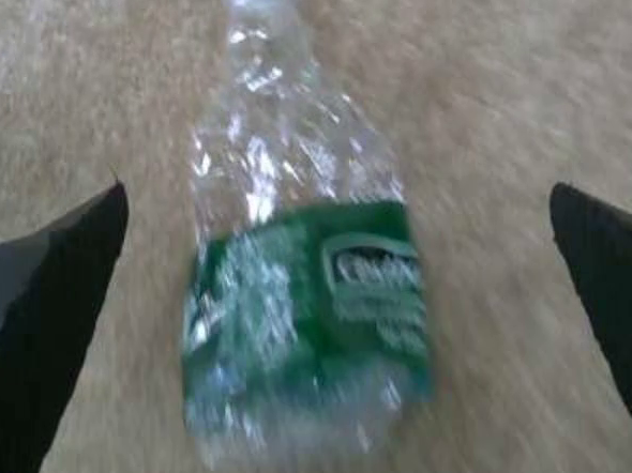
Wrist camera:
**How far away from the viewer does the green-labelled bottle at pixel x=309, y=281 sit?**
18.7 cm

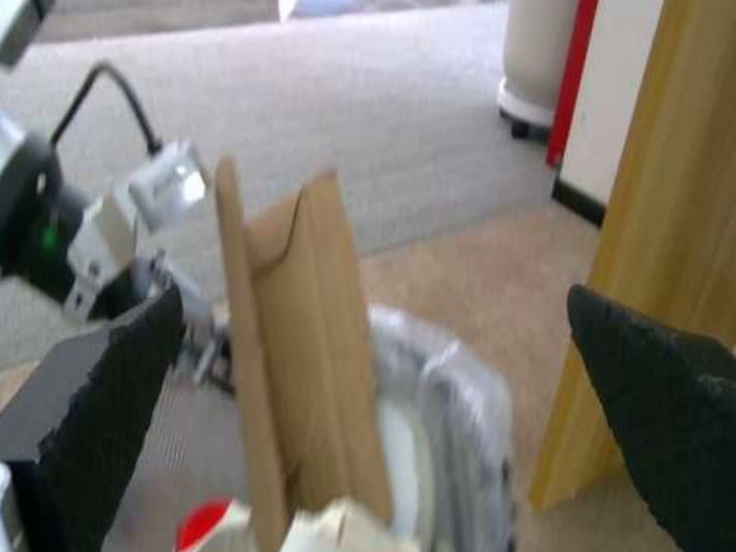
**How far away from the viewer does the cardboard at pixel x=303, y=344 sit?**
26.1 cm

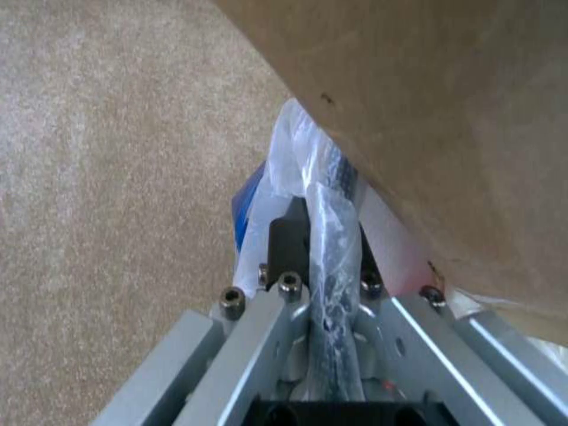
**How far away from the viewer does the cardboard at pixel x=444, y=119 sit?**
5.9 cm

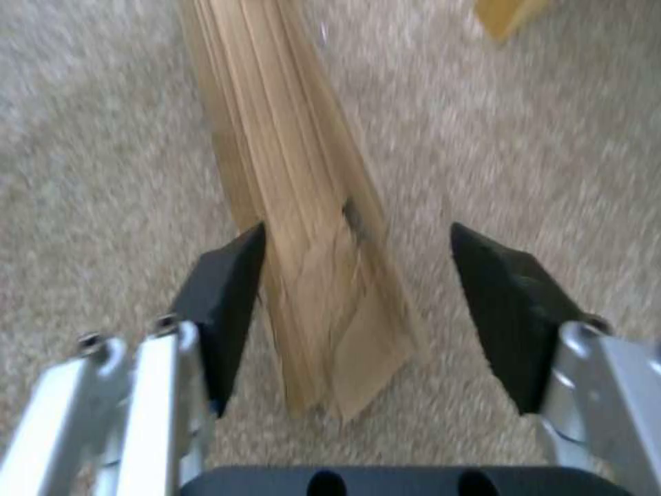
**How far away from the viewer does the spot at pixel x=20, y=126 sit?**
16.8 cm

